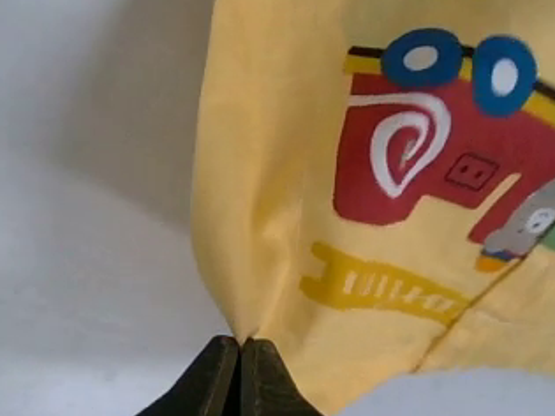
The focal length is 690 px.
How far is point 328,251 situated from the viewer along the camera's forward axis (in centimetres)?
22.2

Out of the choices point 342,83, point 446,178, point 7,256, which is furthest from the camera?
point 446,178

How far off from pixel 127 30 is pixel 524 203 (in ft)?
0.50

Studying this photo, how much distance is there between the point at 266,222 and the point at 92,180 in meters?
0.05

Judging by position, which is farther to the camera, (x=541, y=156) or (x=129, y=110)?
(x=541, y=156)

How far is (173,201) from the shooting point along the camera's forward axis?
207 mm

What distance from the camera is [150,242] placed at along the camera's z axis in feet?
0.68

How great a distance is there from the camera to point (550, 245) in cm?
26.8

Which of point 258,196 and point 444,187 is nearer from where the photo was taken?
point 258,196

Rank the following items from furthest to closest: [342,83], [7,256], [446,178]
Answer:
[446,178] > [342,83] > [7,256]

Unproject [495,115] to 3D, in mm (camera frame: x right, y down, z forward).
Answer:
(72, -30, 233)

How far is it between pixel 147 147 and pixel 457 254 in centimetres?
12.2

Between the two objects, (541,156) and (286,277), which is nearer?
(286,277)

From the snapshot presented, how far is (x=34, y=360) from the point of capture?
0.20 meters

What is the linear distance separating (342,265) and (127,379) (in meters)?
0.08

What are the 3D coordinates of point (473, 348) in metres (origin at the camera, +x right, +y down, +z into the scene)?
(0.081, 0.058, 0.282)

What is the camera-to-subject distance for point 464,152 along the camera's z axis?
0.23 m

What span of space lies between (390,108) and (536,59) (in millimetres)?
53

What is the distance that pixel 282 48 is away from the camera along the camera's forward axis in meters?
0.20

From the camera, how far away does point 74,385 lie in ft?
0.68

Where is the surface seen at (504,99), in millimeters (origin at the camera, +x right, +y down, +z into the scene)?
(75, -35, 231)

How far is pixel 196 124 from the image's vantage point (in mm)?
205

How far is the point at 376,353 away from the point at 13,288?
5.16 inches
